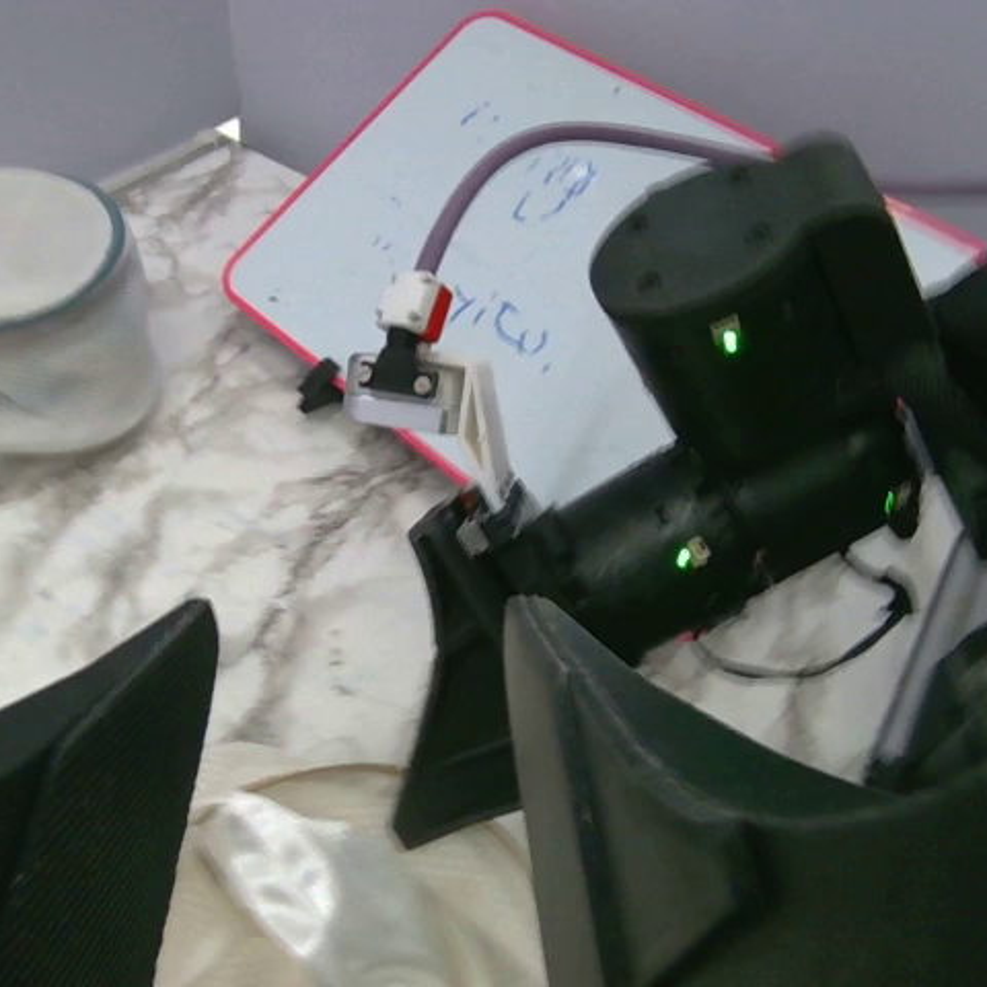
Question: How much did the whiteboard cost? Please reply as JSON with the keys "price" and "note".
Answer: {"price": null, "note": "The photo doesn't show what the whiteboard cost, so I can't tell."}

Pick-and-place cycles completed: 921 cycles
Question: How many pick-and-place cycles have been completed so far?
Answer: So far, 921 cycles have been completed.

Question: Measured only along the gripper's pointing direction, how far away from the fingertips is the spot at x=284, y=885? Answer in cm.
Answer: 2 cm

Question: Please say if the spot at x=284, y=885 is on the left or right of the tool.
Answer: left

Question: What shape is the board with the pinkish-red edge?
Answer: Rectangular with rounded corners

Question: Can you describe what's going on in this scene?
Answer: A black robotic gripper with small green lights reaches over a white marbled surface, with the dark fingers of another gripper in the foreground. Behind it lies a whiteboard with a pinkish-red edge and some blue writing, and a pale rounded container with a blue-green rim sits on the left. Near the bottom there is a cream-coloured round item with something shiny and white on it.

